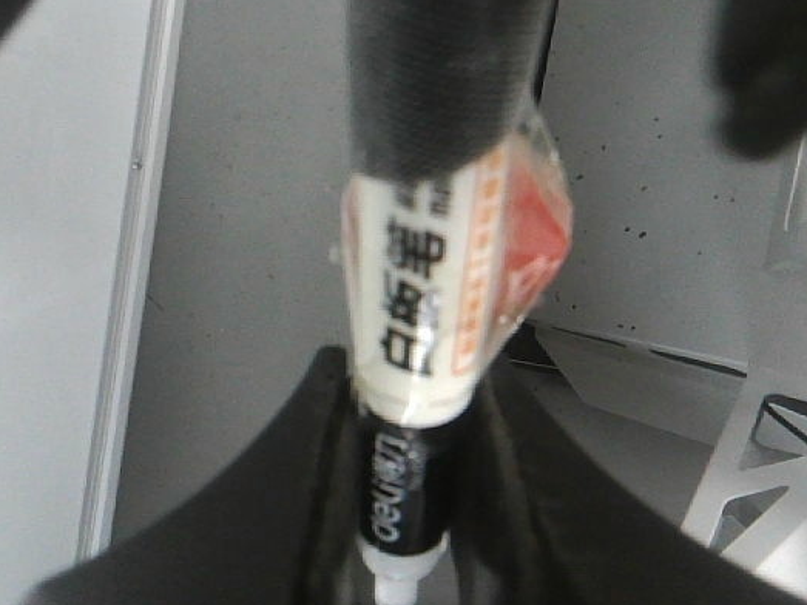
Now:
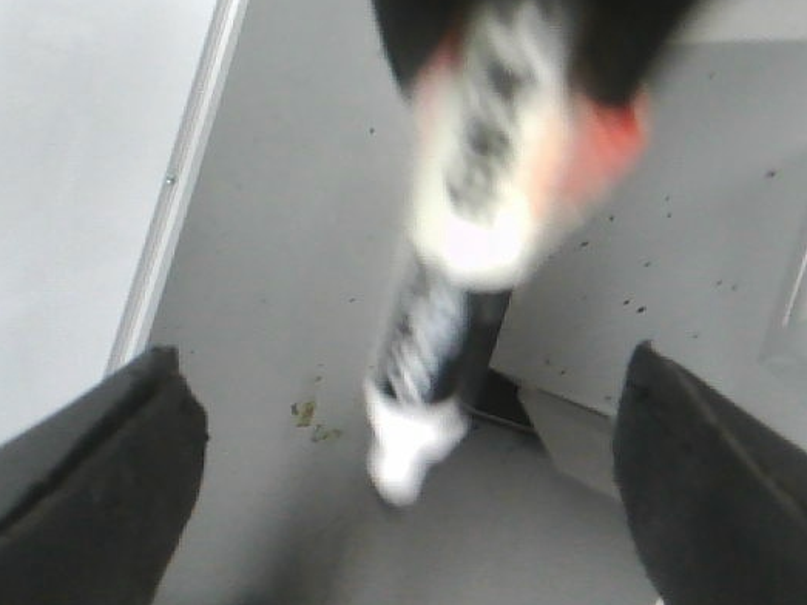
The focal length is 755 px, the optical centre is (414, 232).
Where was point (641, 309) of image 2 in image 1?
[642, 234]
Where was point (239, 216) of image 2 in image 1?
[237, 197]
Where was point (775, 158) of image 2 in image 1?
hidden
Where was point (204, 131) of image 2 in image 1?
[164, 112]
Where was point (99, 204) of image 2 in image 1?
[66, 198]
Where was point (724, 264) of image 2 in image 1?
[720, 177]
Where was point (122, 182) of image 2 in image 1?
[86, 174]
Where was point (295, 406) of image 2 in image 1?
hidden
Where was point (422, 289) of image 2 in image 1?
moved
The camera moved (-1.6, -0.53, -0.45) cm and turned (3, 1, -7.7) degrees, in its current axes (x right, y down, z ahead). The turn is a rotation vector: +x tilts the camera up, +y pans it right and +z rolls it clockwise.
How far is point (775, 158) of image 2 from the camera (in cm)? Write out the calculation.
Same point in image 1: hidden, so can't triangulate
Estimated depth: about 57.1 cm
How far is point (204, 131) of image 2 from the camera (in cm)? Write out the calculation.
Same point in image 1: (164, 112)
Lens distortion: small
With the camera's turn undone = (164, 112) rotated by (-3, -1, 7.7) degrees = (167, 118)
Shift in x = 167 - 204 = -37 px
Pixels from centre = 167 - 414 = -247 px
Depth = (focal length * move right - pixels from centre * move ahead) / shift = (755 * (-1.6) - (-247) * (-0.45)) / (-37) = (-1208 - 111.15) / (-37) = -1319.15 / (-37) = 35.7 cm
